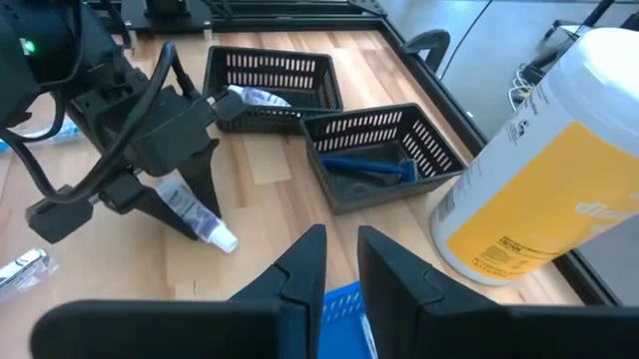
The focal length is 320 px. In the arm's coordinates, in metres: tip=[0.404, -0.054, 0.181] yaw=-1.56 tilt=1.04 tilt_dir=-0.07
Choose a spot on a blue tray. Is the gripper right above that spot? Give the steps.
Blue tray: at (344, 344)
Where the gripper would land: (295, 353)
Error right in the picture ≈ 0.041 m
Error up in the picture ≈ 0.009 m
Picture right, in the arm's axes = (cos(yaw), sin(yaw)) = (cos(-1.56), sin(-1.56)) = (0.011, -1.000)
Picture up, in the arm's axes = (-sin(yaw), cos(yaw)) = (1.000, 0.011)
Move = error right × picture right + error up × picture up = 0.041 × (0.011, -1.000) + 0.009 × (1.000, 0.011) = (0.009, -0.041) m
Target = tip + move = (0.404, -0.054) + (0.009, -0.041) = (0.413, -0.095) m
Distance to move = √(0.009² + (-0.041)²) = 0.042 m
Lined up (within 0.02 m)? 0.042 ≥ 0.02, so no
